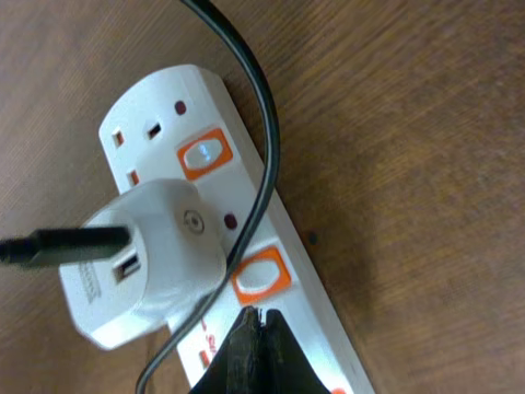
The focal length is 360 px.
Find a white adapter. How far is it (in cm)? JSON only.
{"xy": [128, 290], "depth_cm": 12.1}
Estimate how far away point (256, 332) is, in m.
0.08
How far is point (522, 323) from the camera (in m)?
0.12
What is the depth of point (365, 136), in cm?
14.4
